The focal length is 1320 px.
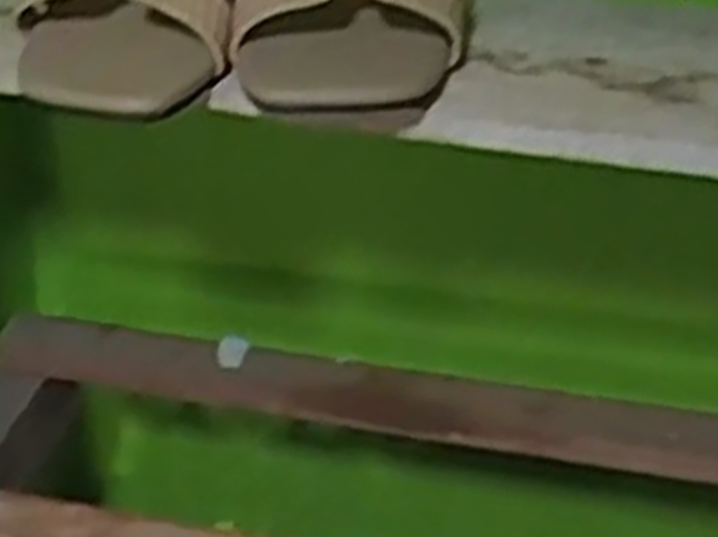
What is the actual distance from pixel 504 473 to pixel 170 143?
13.73 inches

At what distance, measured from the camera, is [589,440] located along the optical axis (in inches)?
29.92

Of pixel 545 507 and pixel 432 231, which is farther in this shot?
pixel 545 507

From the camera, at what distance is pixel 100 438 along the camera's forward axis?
3.552ft

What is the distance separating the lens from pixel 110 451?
3.554 ft

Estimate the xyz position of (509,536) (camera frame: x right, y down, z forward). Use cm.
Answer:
(11.9, 21.2, 105.5)

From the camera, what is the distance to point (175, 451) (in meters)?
1.071

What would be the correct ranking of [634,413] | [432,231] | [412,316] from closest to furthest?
[634,413], [432,231], [412,316]

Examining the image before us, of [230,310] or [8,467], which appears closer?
[8,467]

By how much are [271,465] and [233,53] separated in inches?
23.46

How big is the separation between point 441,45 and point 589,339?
42.7 cm

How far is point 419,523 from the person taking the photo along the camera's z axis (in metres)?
1.060

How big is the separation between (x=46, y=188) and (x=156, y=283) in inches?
4.49

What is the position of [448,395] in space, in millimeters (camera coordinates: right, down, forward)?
(53, 75, 784)

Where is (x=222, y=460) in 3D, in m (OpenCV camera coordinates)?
(-0.110, 0.154, 1.070)

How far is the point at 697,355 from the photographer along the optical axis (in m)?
0.885

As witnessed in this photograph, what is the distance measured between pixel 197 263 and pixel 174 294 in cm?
4.7

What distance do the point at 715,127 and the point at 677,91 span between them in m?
0.033

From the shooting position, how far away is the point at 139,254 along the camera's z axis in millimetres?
985

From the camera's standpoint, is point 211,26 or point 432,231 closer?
point 211,26

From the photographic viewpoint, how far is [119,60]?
1.697ft

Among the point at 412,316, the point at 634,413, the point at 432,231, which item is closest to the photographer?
the point at 634,413

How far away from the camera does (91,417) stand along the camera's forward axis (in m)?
1.080
